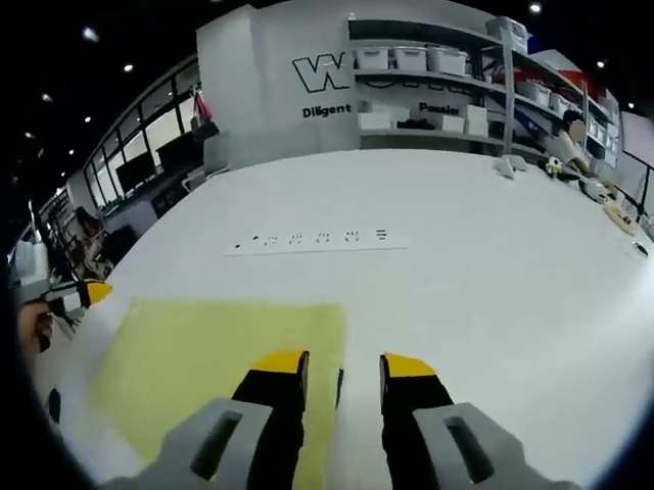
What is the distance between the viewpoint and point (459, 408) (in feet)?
0.167

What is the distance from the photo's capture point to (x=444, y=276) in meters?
0.233

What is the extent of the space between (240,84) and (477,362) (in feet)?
8.842

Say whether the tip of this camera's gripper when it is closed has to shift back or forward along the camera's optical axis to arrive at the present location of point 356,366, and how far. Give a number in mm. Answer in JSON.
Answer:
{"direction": "forward", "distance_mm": 39}

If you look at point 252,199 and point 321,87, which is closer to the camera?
point 252,199

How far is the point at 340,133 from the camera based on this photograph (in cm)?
214.4

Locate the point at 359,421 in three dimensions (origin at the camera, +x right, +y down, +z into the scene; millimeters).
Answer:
(15, 126, 128)

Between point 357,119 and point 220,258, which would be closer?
point 220,258

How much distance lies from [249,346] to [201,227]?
0.364 metres

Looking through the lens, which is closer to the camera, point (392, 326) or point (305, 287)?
point (392, 326)

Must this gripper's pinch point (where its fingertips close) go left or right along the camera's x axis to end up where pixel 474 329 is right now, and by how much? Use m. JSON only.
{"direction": "right", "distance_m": 0.121}

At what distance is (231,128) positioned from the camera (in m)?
1.871

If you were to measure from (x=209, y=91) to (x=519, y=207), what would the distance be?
279.8 centimetres

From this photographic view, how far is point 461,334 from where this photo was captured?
0.565 feet

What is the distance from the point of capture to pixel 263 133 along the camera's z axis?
0.827 m

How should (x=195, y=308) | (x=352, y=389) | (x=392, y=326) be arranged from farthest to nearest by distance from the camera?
(x=195, y=308) → (x=392, y=326) → (x=352, y=389)

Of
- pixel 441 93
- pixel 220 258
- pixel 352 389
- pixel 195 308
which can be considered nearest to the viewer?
pixel 352 389

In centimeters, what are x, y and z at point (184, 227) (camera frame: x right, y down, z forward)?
(-39.6, -7.3, 44.6)

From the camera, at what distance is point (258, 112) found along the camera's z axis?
6.096 ft

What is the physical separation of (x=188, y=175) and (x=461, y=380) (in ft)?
8.177

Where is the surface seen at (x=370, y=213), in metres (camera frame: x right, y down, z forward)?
(0.054, -0.071, 0.362)

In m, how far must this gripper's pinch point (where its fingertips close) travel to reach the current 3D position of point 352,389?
0.058

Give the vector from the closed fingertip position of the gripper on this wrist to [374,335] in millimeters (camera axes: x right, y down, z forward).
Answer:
(22, 19, 61)

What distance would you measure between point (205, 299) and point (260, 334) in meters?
0.112

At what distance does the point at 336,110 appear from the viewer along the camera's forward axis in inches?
77.97

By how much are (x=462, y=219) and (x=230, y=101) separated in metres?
2.536

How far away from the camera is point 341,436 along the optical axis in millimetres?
120
